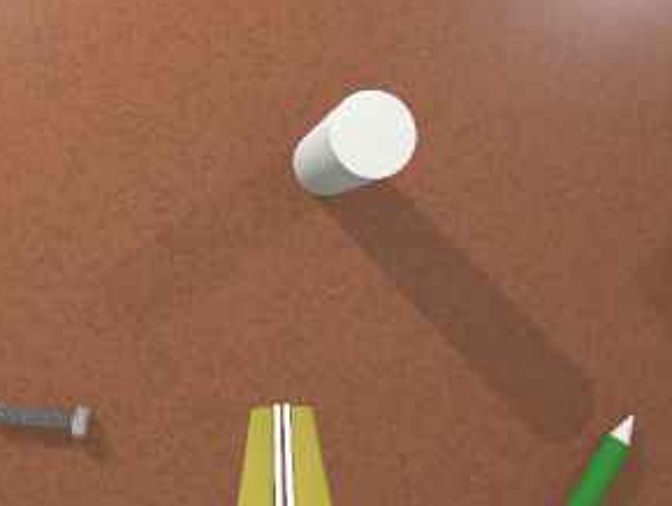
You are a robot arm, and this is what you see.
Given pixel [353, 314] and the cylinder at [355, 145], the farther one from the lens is pixel [353, 314].
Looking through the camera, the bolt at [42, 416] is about 293 mm away.
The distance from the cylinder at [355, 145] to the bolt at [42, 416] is 195 mm.
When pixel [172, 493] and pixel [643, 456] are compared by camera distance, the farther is pixel [643, 456].
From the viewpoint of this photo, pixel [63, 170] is 301 mm away.
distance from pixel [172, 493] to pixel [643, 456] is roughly 260 mm
